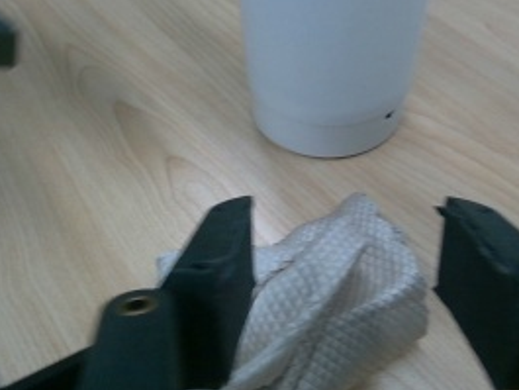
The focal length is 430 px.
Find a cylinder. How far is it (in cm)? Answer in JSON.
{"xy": [337, 46], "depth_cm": 16.7}
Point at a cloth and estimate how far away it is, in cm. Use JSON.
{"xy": [328, 298], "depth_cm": 10.2}
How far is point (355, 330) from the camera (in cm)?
11.4
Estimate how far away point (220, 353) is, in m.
0.07
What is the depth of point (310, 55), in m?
0.17
